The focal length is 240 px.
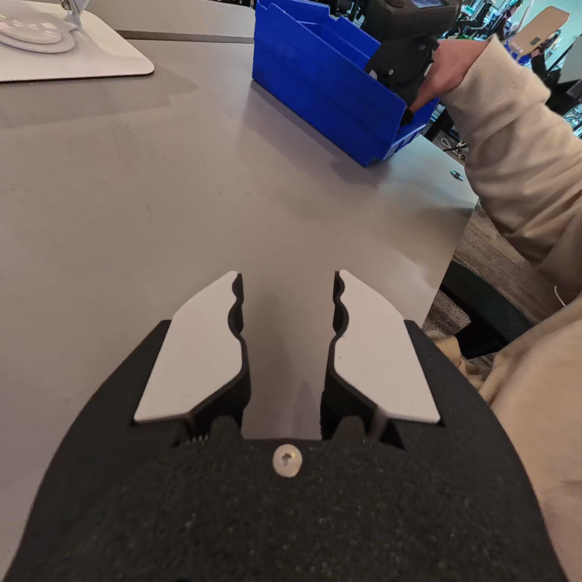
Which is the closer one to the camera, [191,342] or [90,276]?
[191,342]

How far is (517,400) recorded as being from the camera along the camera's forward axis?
25.7cm

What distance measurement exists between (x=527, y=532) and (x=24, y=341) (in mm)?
233

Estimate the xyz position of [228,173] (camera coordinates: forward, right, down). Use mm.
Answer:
(292, -75, -141)

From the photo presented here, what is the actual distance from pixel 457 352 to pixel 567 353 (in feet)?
0.386

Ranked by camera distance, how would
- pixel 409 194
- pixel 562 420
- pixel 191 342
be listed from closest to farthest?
pixel 191 342, pixel 562 420, pixel 409 194

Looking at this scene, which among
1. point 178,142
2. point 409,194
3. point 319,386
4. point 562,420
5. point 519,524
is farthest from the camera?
point 409,194

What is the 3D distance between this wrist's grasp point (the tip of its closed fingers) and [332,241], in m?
0.166

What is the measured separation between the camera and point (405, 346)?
0.080m

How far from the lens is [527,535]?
4.3cm

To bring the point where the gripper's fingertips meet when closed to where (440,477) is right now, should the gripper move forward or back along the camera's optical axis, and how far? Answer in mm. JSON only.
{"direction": "back", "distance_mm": 96}

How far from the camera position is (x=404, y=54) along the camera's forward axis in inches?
12.82

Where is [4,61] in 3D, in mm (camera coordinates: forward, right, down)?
(256, -300, -240)

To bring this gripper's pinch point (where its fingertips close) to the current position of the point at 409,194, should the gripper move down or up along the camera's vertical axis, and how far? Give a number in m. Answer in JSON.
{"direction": "up", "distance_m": 0.155}

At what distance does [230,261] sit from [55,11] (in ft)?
1.462

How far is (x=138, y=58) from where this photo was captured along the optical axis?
1.125 ft

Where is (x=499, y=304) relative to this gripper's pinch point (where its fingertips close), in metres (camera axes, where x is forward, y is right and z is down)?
(0.275, 0.358, 0.033)

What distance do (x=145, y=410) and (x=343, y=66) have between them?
450 mm

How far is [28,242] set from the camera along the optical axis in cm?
18.0

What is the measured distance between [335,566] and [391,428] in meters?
0.031

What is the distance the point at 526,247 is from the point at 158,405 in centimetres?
53.0

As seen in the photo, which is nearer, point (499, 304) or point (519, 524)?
point (519, 524)

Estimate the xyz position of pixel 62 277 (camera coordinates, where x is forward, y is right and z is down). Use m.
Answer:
(0.176, -0.164, -0.009)

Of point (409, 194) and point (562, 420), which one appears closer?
point (562, 420)

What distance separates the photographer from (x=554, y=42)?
331.7cm

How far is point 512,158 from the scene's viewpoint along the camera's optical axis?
13.66 inches

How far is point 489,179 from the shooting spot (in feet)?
1.242
